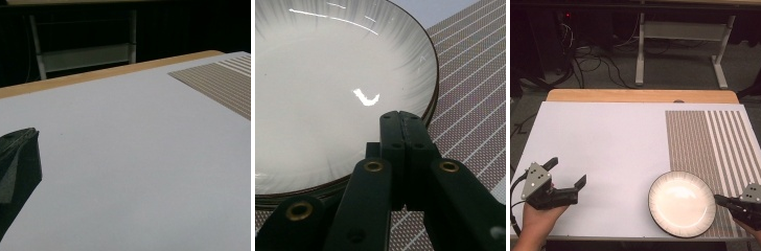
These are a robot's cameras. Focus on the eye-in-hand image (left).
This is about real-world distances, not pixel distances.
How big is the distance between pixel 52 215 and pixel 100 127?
0.152m

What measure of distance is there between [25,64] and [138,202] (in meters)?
1.701

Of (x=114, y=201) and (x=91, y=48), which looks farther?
(x=91, y=48)

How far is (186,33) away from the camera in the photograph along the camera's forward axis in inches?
59.51

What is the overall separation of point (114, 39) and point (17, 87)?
1.423 meters

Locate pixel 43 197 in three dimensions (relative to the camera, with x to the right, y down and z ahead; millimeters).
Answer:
(-83, 72, 230)

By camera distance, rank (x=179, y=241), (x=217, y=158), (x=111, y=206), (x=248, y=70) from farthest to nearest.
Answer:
(x=248, y=70)
(x=217, y=158)
(x=111, y=206)
(x=179, y=241)

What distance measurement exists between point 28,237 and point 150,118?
0.230 meters

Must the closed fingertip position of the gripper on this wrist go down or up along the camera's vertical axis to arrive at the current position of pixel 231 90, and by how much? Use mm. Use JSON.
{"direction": "up", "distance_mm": 76}

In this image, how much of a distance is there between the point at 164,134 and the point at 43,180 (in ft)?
0.558

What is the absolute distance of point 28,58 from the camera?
1636mm

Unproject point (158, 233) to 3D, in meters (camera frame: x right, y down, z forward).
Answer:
(0.029, 0.095, 0.198)

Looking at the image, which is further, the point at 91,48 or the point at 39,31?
the point at 91,48

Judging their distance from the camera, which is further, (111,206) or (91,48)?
(91,48)

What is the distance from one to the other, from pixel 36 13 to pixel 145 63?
37.03 inches

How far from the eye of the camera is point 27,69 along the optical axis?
168.6cm

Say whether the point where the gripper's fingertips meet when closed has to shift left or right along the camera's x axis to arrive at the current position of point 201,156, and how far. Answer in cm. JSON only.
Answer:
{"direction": "right", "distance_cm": 8.4}

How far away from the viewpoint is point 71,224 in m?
0.205

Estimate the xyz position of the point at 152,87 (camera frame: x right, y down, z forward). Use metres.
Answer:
(0.053, -0.076, 0.451)

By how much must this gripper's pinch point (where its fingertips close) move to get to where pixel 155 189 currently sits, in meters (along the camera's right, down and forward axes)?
(0.020, 0.060, 0.126)

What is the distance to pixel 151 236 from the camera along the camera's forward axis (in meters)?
0.195

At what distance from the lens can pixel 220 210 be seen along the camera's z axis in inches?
8.59

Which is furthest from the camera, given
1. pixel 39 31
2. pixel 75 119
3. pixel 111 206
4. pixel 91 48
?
pixel 91 48

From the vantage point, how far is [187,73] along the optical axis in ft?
1.664

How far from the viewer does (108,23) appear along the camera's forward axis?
1.692 meters

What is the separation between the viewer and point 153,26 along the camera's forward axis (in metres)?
1.981

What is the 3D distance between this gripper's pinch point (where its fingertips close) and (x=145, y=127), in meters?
0.225
